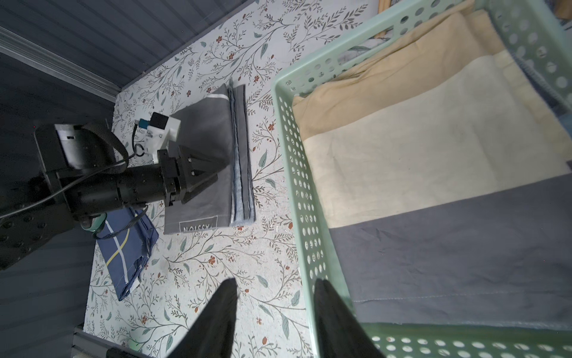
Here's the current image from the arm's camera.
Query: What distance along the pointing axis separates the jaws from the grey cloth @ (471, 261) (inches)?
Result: Approximately 2.8 in
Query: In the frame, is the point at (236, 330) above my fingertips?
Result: No
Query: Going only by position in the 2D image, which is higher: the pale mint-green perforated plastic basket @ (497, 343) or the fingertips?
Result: The fingertips
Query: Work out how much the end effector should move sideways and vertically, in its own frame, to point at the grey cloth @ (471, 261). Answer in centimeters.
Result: 17.8 cm to the right, 6.1 cm down
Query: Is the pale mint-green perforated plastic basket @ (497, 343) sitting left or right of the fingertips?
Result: Right
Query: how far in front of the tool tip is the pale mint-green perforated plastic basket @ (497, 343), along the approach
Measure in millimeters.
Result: Approximately 35 mm
